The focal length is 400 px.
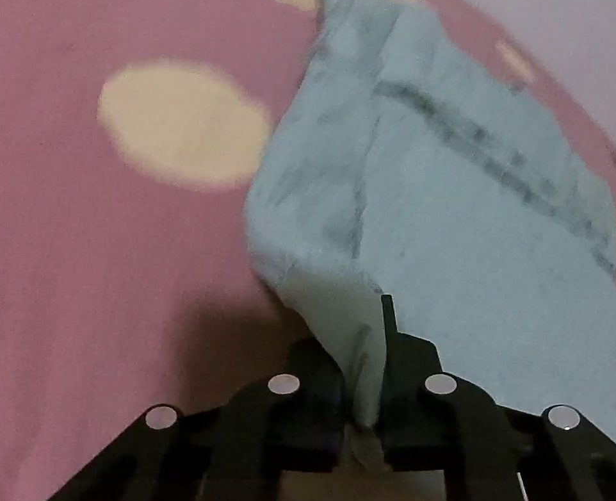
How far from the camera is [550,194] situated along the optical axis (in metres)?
0.371

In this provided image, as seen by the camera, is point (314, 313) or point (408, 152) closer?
point (314, 313)

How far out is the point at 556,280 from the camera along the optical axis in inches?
12.14

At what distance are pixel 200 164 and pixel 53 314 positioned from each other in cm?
10.7

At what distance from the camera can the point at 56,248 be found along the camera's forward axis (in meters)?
0.143

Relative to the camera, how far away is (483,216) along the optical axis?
0.293 meters

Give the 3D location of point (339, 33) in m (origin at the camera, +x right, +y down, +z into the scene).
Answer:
(0.022, -0.183, 0.300)

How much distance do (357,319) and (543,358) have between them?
230 mm

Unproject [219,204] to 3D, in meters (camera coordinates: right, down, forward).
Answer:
(-0.044, -0.022, 0.193)

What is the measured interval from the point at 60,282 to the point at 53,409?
0.164ft

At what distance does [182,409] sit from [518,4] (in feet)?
3.027

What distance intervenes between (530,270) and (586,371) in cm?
10.9

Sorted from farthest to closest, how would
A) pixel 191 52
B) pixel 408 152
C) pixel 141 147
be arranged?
pixel 408 152 > pixel 191 52 > pixel 141 147

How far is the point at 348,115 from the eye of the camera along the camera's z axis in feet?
0.867

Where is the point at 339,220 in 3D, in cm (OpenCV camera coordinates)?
(1.7, -1.7, 22.2)

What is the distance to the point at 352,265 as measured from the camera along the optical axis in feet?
0.681

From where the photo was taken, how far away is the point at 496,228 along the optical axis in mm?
293

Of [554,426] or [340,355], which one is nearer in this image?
[554,426]

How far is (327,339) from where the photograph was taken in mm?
99

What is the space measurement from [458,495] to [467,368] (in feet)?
0.586

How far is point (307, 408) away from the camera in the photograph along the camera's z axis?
80 mm

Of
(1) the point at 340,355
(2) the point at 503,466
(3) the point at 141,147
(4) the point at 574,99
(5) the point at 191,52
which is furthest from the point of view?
(4) the point at 574,99

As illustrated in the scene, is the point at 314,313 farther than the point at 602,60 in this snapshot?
No
